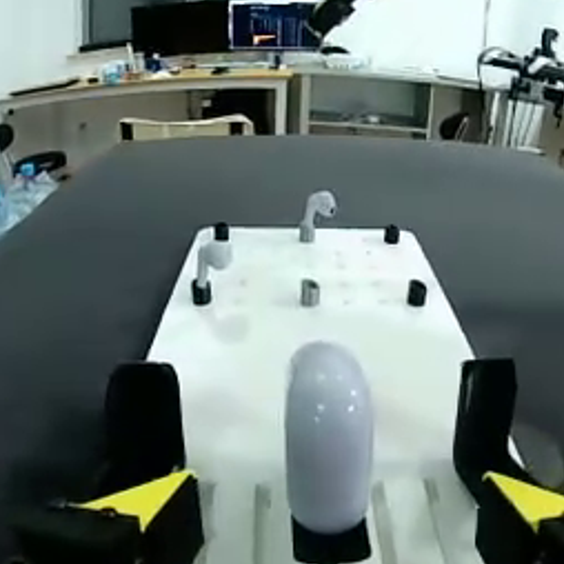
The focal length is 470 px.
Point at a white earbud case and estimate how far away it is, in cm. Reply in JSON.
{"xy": [327, 429], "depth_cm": 11.6}
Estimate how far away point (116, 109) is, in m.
2.483
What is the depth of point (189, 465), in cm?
16.0
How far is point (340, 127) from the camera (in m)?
2.484
